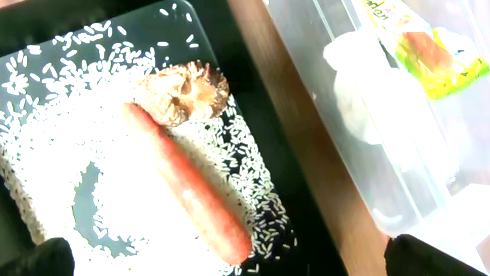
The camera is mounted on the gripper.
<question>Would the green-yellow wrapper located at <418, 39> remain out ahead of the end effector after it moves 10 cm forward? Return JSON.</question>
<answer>{"estimate": true}</answer>
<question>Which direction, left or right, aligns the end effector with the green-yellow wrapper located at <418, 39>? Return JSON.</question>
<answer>{"estimate": "right"}</answer>
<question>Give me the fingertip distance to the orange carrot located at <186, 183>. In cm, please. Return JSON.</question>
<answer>{"estimate_cm": 13.0}</answer>
